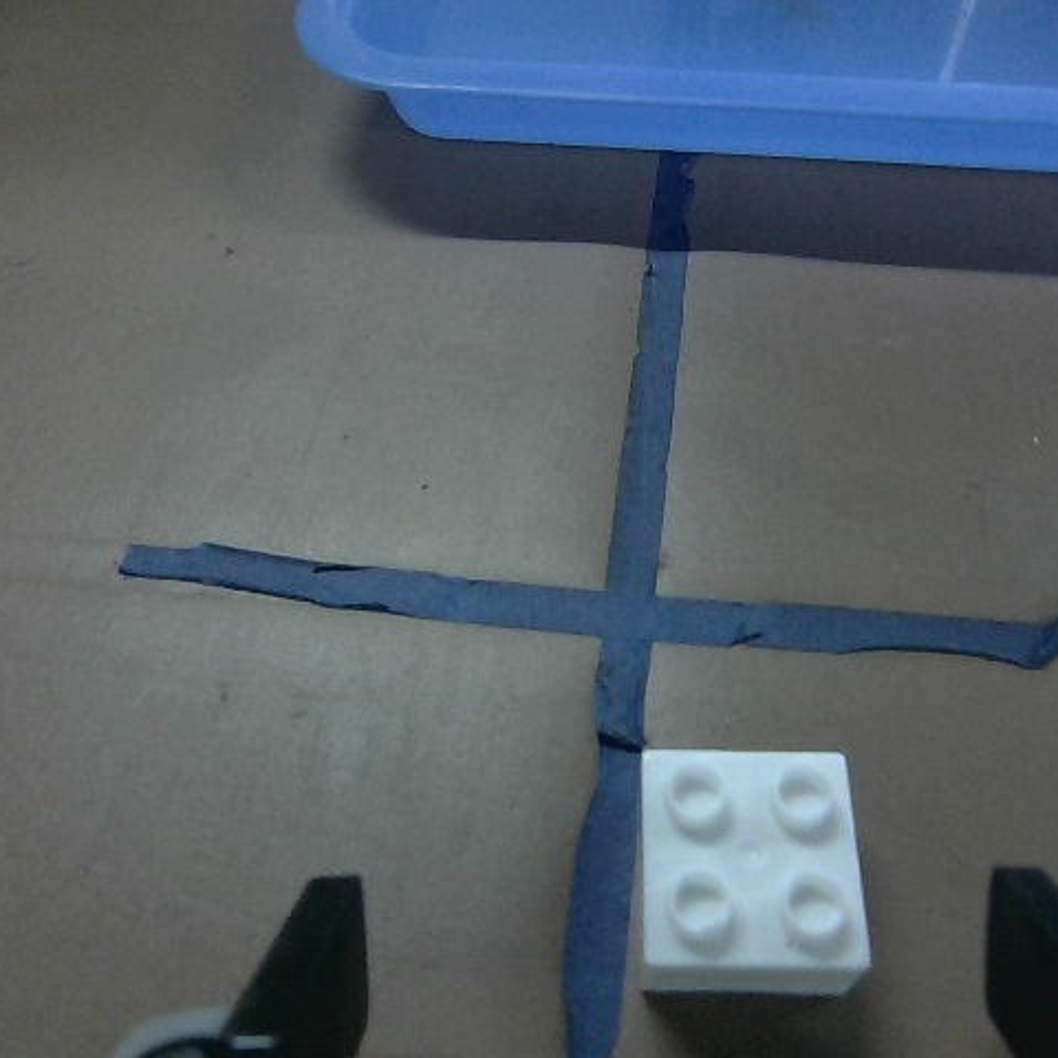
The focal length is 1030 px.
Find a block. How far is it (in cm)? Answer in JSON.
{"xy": [754, 898], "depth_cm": 14.8}
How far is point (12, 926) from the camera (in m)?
0.169
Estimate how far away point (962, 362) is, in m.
0.234
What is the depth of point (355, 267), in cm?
25.7
